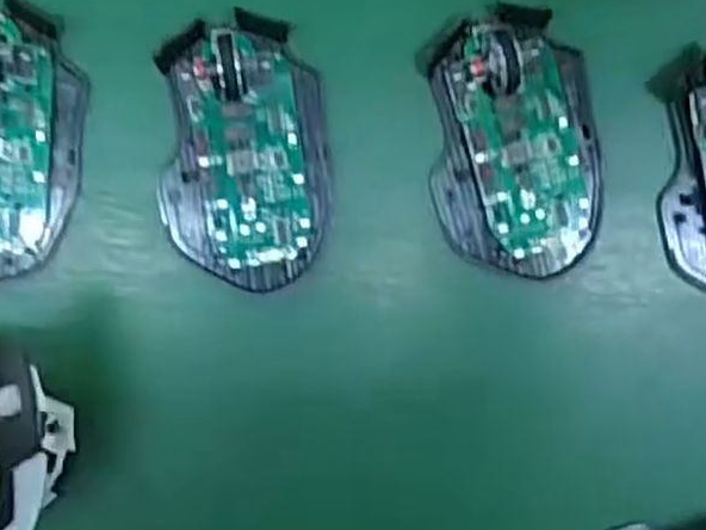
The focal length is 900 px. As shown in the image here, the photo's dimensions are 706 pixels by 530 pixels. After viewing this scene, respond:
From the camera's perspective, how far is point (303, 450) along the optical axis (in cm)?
47.1

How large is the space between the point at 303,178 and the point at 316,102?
0.110ft

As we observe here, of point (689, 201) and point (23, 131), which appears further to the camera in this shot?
point (689, 201)

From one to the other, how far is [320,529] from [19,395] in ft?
0.73

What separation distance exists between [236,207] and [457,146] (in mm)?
101

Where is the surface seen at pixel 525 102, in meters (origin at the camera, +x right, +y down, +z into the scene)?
(0.074, -0.069, 0.400)

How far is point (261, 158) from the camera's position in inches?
15.39

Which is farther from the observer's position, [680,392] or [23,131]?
[680,392]

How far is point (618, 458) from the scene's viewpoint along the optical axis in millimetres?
469

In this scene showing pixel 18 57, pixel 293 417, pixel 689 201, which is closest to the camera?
pixel 18 57

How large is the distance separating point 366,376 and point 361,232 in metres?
0.08

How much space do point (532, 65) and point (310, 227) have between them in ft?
0.38

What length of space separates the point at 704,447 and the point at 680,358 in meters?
0.05

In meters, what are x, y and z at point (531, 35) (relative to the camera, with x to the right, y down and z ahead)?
(0.075, -0.097, 0.397)

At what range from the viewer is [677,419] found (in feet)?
1.52

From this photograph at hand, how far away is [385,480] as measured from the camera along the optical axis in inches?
18.72

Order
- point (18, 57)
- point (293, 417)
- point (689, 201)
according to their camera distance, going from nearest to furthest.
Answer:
point (18, 57) < point (689, 201) < point (293, 417)

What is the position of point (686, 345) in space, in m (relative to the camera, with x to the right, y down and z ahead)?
(0.167, 0.041, 0.463)

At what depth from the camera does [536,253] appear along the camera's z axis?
1.335ft

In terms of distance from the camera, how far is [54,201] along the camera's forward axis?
15.27 inches

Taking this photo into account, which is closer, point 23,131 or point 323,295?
point 23,131

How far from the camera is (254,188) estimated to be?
39.1cm

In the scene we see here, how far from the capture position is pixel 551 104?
0.40 meters
